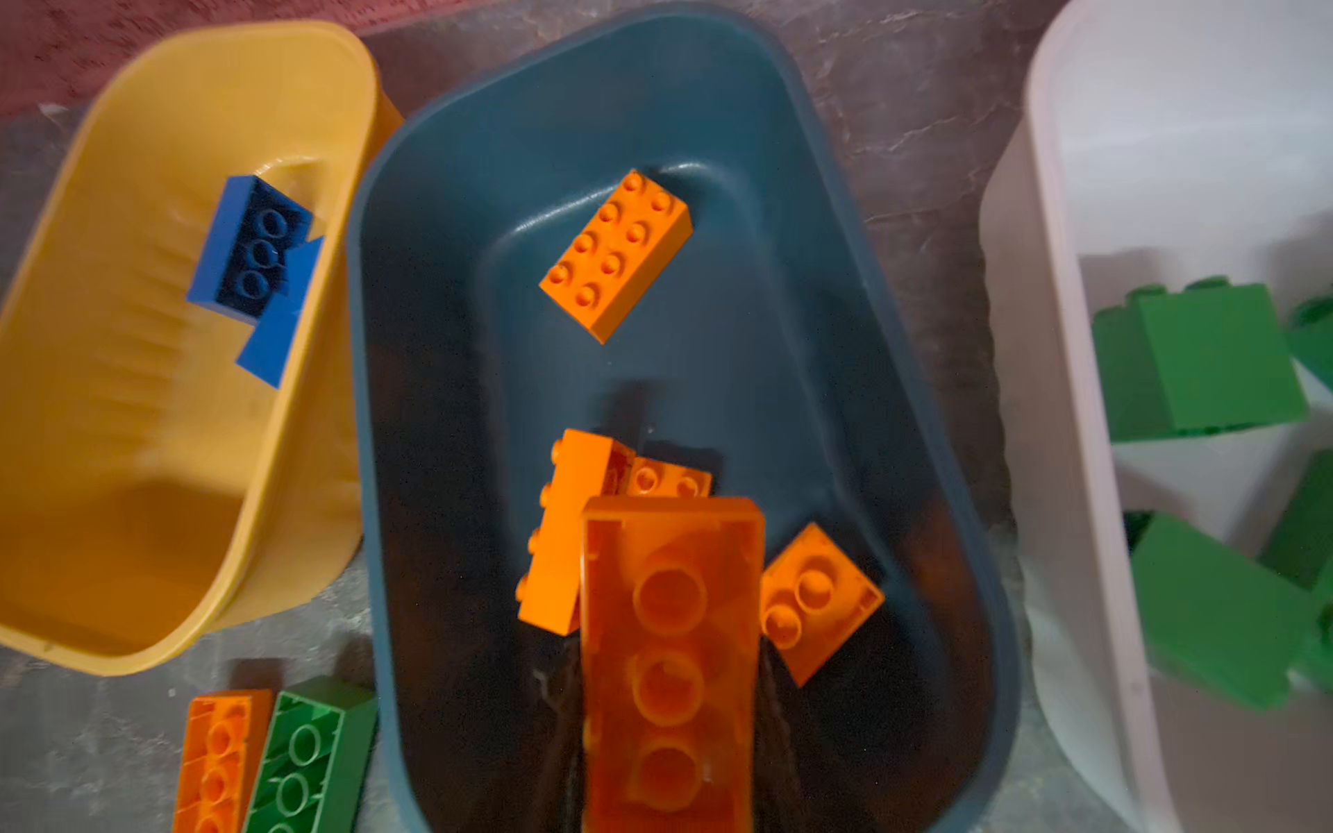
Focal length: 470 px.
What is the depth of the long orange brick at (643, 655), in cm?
7.7
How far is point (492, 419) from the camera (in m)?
0.208
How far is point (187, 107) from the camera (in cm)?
23.7
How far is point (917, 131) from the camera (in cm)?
20.3
